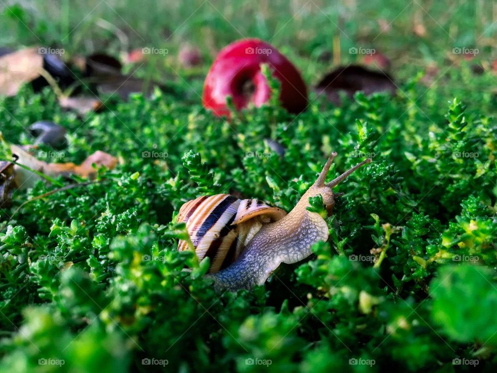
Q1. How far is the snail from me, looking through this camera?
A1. 13.5 centimetres

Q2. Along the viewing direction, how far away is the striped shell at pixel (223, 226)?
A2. 13.0 centimetres

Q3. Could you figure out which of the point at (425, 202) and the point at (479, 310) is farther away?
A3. The point at (425, 202)

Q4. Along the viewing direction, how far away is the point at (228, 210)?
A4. 13.2 centimetres

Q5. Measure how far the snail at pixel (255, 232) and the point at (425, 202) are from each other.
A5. 3.9 centimetres

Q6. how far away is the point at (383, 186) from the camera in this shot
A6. 13.4 centimetres

